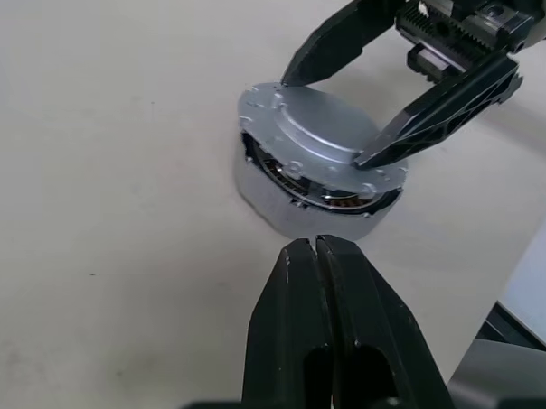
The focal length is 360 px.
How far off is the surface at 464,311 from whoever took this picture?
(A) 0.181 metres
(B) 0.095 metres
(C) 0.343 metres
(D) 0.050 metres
(A) 0.181 metres
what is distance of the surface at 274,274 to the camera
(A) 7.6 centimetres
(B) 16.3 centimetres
(A) 7.6 centimetres
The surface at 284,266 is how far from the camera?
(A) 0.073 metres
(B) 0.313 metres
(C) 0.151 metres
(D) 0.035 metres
(A) 0.073 metres
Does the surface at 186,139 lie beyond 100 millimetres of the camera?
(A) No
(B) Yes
(B) Yes
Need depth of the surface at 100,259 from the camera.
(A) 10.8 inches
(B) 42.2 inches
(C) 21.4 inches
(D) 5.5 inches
(D) 5.5 inches
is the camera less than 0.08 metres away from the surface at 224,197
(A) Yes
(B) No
(B) No
